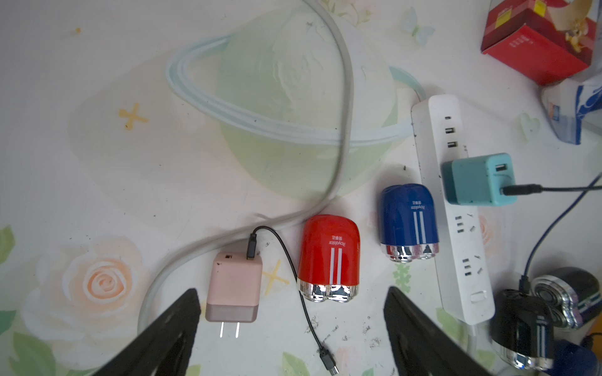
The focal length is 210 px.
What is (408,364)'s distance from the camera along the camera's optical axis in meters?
0.08

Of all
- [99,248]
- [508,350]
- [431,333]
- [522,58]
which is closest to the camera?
[431,333]

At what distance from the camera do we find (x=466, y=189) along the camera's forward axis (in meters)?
0.19

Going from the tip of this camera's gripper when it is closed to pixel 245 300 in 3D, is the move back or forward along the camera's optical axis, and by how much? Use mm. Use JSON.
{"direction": "forward", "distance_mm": 78}

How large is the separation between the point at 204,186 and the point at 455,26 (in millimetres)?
349

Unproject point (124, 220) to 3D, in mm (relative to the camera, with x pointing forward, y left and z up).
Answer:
(181, 146, -31)

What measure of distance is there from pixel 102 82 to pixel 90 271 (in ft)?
0.50

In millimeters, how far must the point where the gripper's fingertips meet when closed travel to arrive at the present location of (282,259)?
113

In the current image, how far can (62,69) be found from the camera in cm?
18.0

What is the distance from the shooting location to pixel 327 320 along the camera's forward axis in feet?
0.69

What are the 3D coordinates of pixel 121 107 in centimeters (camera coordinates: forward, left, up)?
(18.7, 15.3, 6.1)

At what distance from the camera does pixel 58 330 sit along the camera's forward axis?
167 mm

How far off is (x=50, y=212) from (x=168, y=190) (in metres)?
0.09

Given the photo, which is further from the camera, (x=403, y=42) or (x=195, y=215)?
(x=403, y=42)

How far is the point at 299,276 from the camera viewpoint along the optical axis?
19.1 centimetres

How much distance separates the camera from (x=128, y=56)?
19.0 centimetres

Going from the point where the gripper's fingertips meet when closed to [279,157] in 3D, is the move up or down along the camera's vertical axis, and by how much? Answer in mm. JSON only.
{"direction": "up", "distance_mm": 74}

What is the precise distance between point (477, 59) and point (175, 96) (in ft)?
1.18

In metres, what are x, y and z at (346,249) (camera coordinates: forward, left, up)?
(0.185, -0.046, -0.056)

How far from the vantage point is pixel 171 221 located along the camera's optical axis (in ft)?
0.62

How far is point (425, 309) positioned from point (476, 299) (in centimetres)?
5.0

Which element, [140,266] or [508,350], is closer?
[140,266]

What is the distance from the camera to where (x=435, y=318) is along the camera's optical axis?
0.771ft

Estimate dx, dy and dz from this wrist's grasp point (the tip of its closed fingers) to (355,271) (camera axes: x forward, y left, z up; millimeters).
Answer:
(92, -54, -24)

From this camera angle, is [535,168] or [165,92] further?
[535,168]

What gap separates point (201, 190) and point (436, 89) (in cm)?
28.5

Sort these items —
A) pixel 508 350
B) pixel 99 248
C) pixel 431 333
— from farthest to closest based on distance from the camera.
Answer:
pixel 508 350 > pixel 99 248 > pixel 431 333
